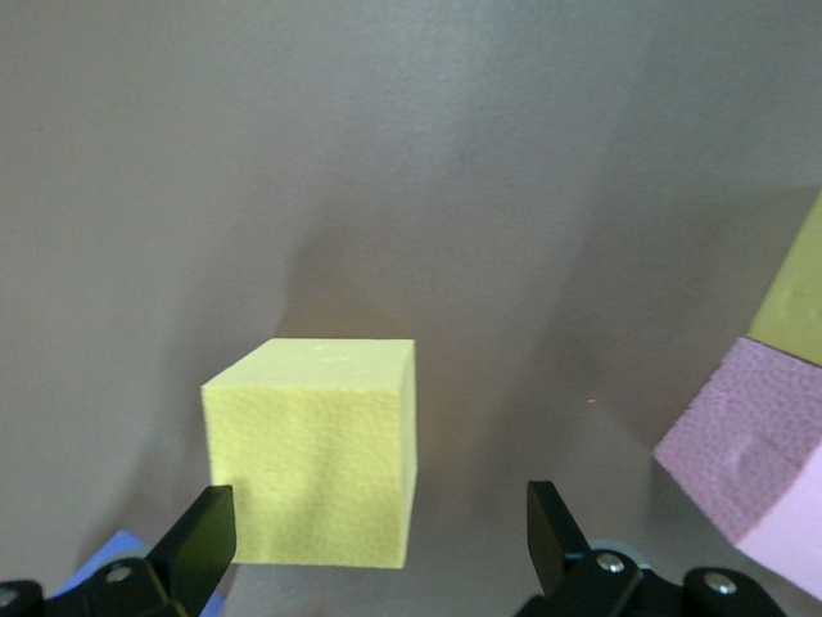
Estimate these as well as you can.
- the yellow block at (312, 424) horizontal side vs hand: Left
